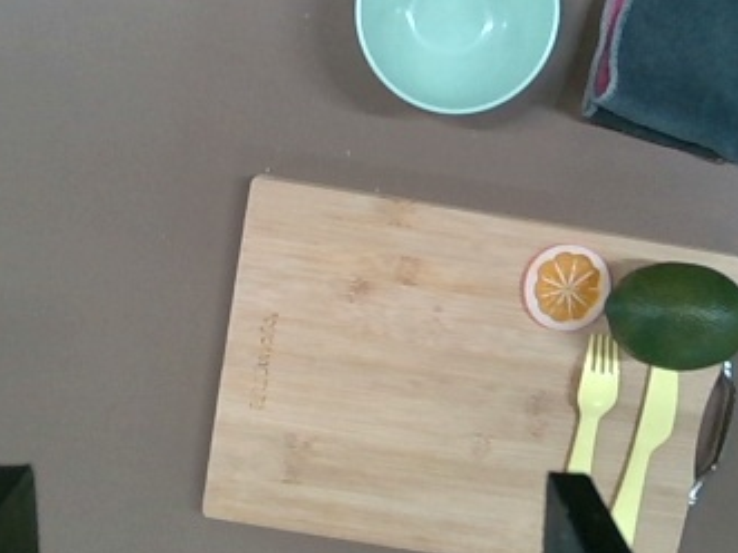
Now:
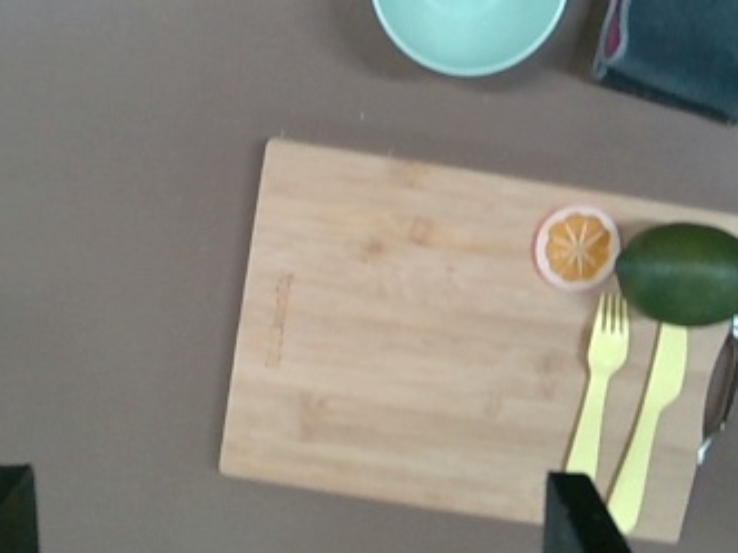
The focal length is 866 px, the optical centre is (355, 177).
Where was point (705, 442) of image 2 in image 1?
[697, 484]
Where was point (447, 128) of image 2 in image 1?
[434, 165]
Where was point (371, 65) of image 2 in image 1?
[357, 102]
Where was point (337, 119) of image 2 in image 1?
[323, 156]
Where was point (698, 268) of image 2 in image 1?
[690, 310]
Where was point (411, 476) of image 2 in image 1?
[398, 518]
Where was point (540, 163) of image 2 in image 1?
[529, 201]
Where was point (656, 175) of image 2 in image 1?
[646, 213]
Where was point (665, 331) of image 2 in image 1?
[656, 372]
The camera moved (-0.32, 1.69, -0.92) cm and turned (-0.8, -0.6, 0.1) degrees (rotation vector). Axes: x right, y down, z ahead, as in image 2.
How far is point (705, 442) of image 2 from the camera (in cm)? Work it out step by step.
Match in image 1: (697, 484)
Lens distortion: small
Without the rotation = (697, 484) rotated by (0.8, 0.6, -0.1) degrees = (706, 471)
Parallax in y = 471 − 442 = 29 px
Pixels from centre = 471 − 177 = 294 px
Depth = (focal length × move down − pixels from centre × move ahead) ÷ parallax = (866 × 1.69 − 294 × (-0.92)) ÷ 29 = (1463.54 − (-270.48)) ÷ 29 = 1734.02 ÷ 29 = 59.8 cm
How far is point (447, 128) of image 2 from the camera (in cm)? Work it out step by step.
Match in image 1: (434, 165)
Lens distortion: small
Without the rotation = (434, 165) rotated by (0.8, 0.6, -0.1) degrees = (443, 153)
Parallax in y = 153 − 128 = 25 px
Pixels from centre = 153 − 177 = -24 px
Depth = (focal length × move down − pixels from centre × move ahead) ÷ parallax = (866 × 1.69 − (-24) × (-0.92)) ÷ 25 = (1463.54 − 22.08) ÷ 25 = 1441.46 ÷ 25 = 57.7 cm
